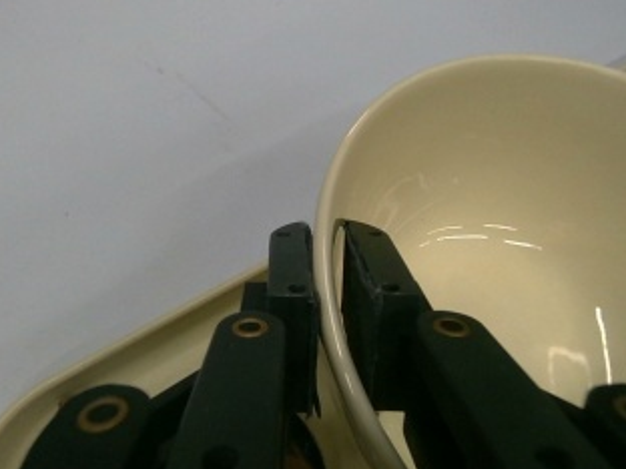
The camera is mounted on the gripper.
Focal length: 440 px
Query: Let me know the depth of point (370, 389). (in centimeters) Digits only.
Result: 7.8
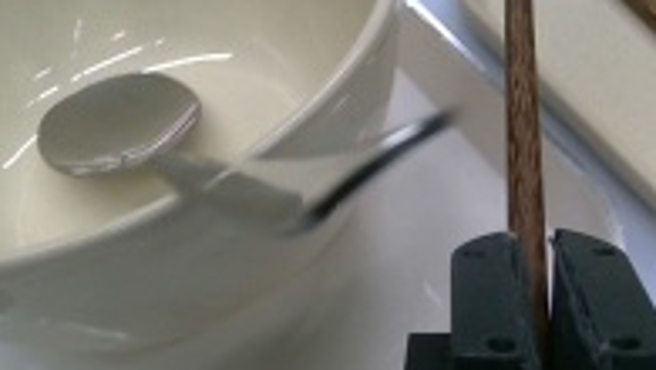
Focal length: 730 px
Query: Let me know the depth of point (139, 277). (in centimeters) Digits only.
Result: 11.0
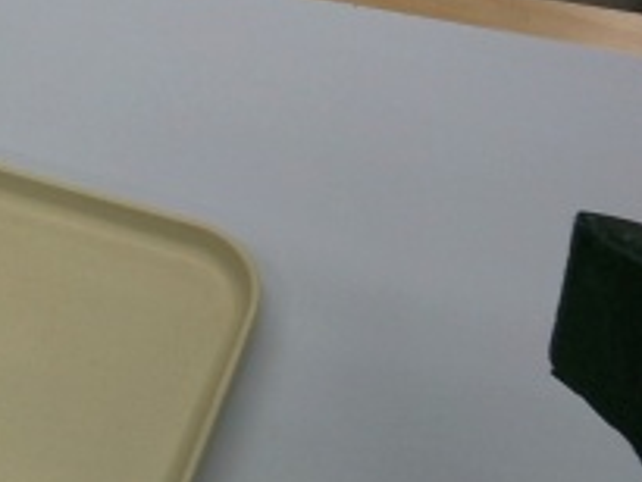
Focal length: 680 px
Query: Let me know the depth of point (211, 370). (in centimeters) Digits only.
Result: 22.4
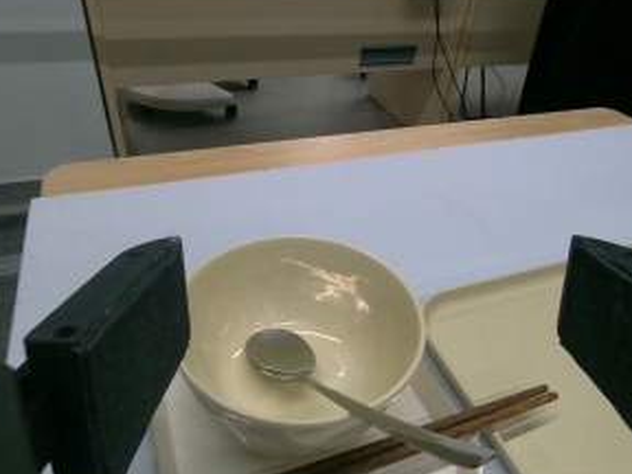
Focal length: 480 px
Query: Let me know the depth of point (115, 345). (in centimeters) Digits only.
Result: 6.9
